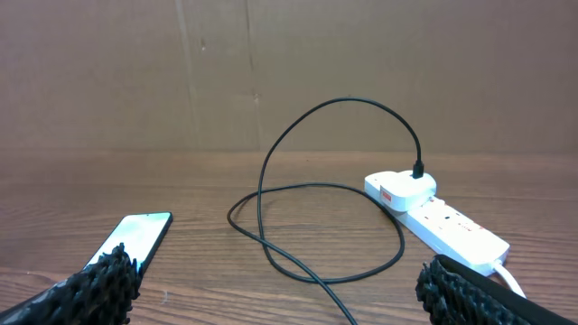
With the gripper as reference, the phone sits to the left.
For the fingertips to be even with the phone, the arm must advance 25.4 centimeters.
